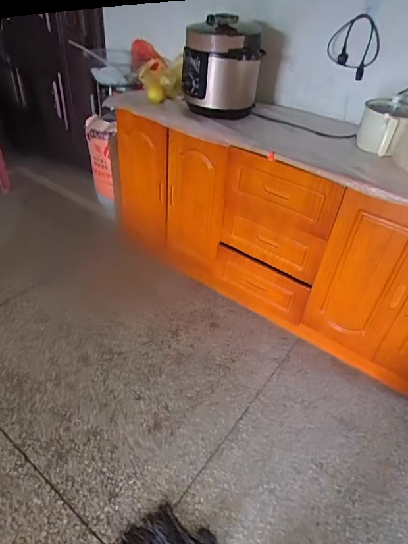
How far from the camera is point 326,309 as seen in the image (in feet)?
4.456

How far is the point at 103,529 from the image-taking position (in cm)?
98.4

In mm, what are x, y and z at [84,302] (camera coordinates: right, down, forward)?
(-543, 139, 1709)

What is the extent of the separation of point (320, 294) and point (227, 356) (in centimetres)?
41.4

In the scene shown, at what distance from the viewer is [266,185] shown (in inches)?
48.69

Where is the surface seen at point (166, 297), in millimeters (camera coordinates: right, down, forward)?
(-159, 108, 1605)

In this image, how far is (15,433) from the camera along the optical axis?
115.5cm

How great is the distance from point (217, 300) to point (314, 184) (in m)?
0.690

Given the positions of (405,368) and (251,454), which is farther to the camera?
(405,368)

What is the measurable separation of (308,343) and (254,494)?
0.612m

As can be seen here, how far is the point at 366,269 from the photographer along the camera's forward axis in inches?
48.62

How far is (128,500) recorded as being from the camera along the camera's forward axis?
1.040m

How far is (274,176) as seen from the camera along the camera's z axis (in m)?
1.201

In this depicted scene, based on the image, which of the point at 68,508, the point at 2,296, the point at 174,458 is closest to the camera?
the point at 68,508

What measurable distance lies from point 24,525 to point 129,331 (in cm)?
68.7

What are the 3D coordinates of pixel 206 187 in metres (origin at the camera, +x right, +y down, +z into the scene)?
(0.009, -0.320, 1.422)

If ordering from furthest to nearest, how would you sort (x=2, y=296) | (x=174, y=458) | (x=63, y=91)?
(x=63, y=91)
(x=2, y=296)
(x=174, y=458)

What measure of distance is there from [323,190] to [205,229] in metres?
0.530

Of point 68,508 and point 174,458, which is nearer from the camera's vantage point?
point 68,508

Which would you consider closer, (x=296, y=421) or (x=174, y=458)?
(x=174, y=458)

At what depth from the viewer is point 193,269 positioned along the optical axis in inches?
65.18

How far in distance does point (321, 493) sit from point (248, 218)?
0.896 m

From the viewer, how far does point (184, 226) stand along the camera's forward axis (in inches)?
62.00
